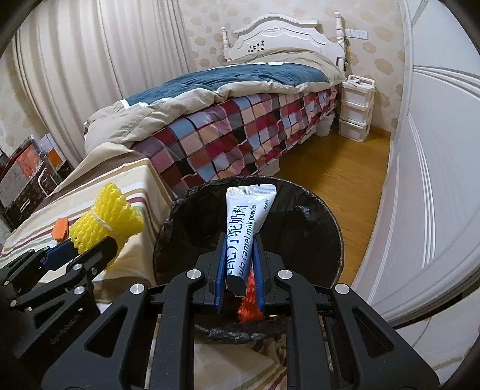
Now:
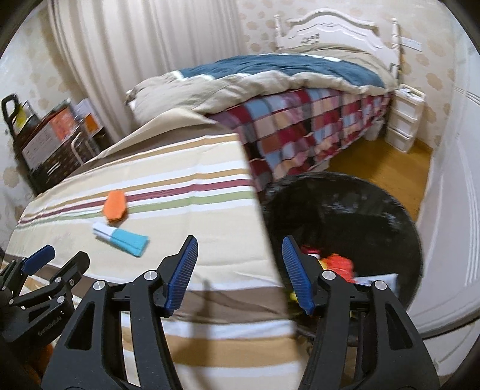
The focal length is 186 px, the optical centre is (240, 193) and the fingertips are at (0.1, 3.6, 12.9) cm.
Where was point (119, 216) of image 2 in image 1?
[62, 236]
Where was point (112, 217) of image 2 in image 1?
[58, 237]
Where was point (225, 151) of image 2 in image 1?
[133, 175]
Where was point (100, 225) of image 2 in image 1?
[53, 245]
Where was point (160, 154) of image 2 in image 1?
[93, 184]
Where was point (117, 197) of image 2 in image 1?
[62, 222]
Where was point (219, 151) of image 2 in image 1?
[129, 176]
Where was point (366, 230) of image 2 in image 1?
[282, 225]
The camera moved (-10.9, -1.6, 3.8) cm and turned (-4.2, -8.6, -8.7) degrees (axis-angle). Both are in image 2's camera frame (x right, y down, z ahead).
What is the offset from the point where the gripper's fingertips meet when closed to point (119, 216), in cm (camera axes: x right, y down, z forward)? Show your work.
Same point in image 1: (62, 236)
Lens distortion: too large to triangulate
Estimated depth ≈ 18.7 cm
Right of the camera ≈ -14.6 cm
Down from the camera ≈ 2.7 cm
From the fingertips = (right, down, depth) - fingertips = (-14.6, 2.7, 18.7) - (0.1, 3.6, 12.9) = (-14.7, -0.9, 5.8) cm
Is that point where the fingertips would close? no
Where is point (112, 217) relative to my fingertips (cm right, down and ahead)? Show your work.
Same point in image 1: (58, 237)
Lens distortion: too large to triangulate
Estimated depth ≈ 18.1 cm
Right of the camera ≈ -15.3 cm
Down from the camera ≈ 2.8 cm
From the fingertips = (right, down, depth) - fingertips = (-15.3, 2.8, 18.1) - (0.1, 3.6, 12.9) = (-15.4, -0.8, 5.2) cm
Is that point where the fingertips would close? no
